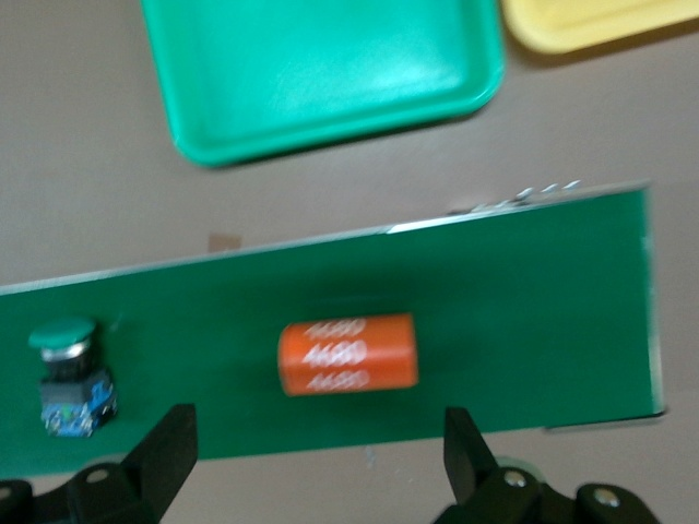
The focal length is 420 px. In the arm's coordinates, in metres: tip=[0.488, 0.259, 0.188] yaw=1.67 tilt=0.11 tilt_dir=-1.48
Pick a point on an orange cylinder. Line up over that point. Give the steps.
Orange cylinder: pixel (363, 354)
Going straight down, the gripper lands at: (350, 345)
Error right in the image ≈ 0.008 m
Error up in the image ≈ -0.005 m
Image right, in the arm's axes = (cos(yaw), sin(yaw)) = (cos(1.67), sin(1.67)) = (-0.099, 0.995)
Image up, in the arm's axes = (-sin(yaw), cos(yaw)) = (-0.995, -0.099)
Move = error right × image right + error up × image up = 0.008 × (-0.099, 0.995) + (-0.005) × (-0.995, -0.099) = (0.004, 0.008) m
Target = tip + move = (0.488, 0.259) + (0.004, 0.008) = (0.492, 0.267) m
Length of the move = √(0.004² + 0.008²) = 0.009 m
Lined up before the move (within 0.02 m)? 0.009 < 0.02, so yes
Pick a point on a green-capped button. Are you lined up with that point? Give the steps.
Green-capped button: pixel (67, 332)
Going straight down, the gripper lands at: (350, 345)
Error right in the image ≈ -0.208 m
Error up in the image ≈ -0.004 m
Image right, in the arm's axes = (cos(yaw), sin(yaw)) = (cos(1.67), sin(1.67)) = (-0.099, 0.995)
Image up, in the arm's axes = (-sin(yaw), cos(yaw)) = (-0.995, -0.099)
Move = error right × image right + error up × image up = -0.208 × (-0.099, 0.995) + (-0.004) × (-0.995, -0.099) = (0.025, -0.207) m
Target = tip + move = (0.488, 0.259) + (0.025, -0.207) = (0.513, 0.052) m
Length of the move = √(0.025² + (-0.207)²) = 0.209 m
Lined up (within 0.02 m)? 0.209 ≥ 0.02, so no
